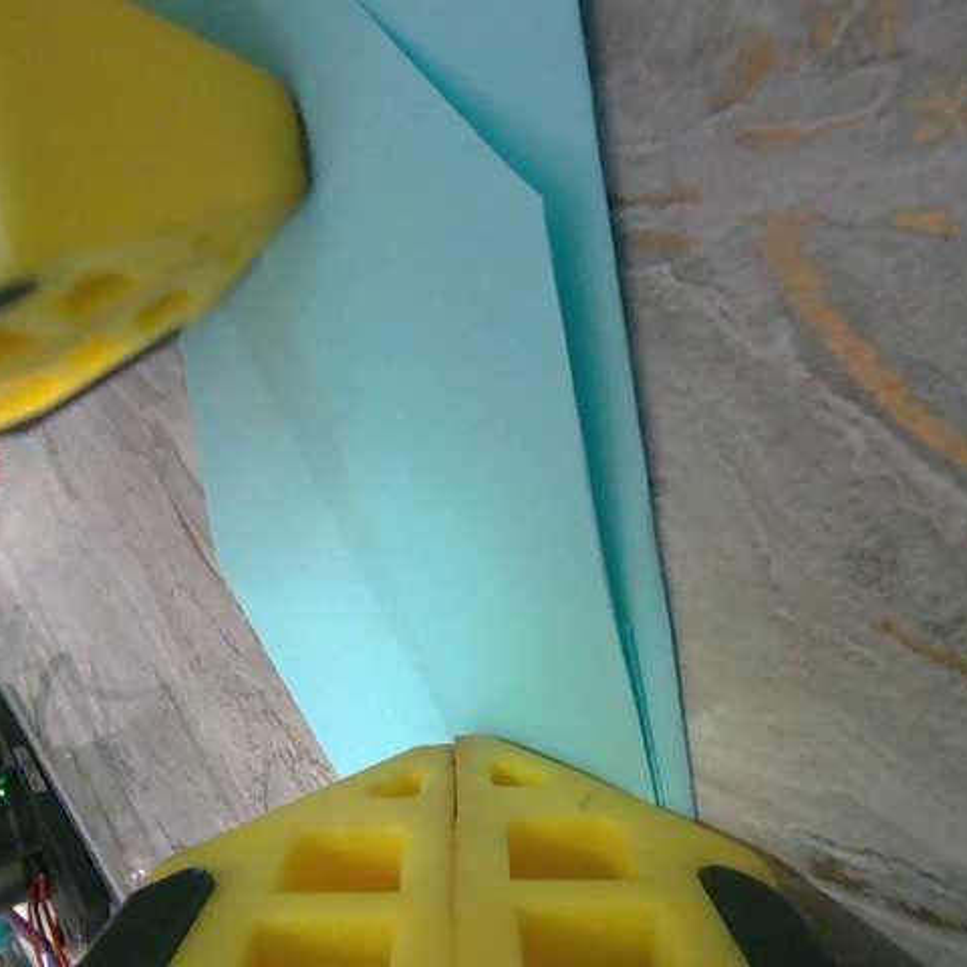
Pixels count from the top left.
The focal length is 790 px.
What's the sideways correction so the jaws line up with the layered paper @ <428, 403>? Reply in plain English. Roughly 0.003 m to the left for the layered paper @ <428, 403>.
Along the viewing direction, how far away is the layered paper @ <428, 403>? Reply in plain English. Estimated at 0.085 m.
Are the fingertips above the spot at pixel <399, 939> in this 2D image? Yes.
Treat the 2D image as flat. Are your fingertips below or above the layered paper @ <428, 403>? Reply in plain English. The fingertips appear below the layered paper @ <428, 403> in the 2D image.
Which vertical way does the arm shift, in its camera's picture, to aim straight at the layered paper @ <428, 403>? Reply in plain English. The answer is up.
